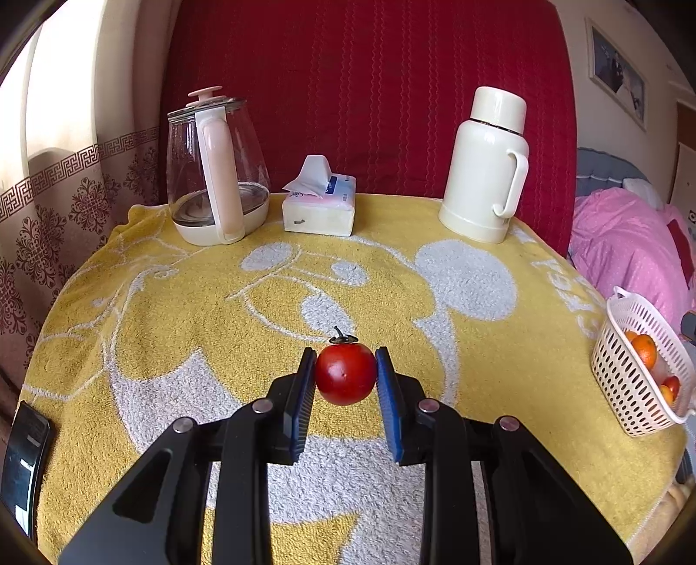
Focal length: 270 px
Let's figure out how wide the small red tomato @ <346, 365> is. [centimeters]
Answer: The physical width of the small red tomato @ <346, 365> comes out to 2.7 cm.
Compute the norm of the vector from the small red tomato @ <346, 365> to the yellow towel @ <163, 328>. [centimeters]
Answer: The distance of the small red tomato @ <346, 365> from the yellow towel @ <163, 328> is about 19.0 cm.
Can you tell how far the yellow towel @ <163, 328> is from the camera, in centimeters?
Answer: The depth of the yellow towel @ <163, 328> is 20.0 cm.
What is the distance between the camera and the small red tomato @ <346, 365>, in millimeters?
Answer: From where the picture was taken, the small red tomato @ <346, 365> is about 107 mm away.
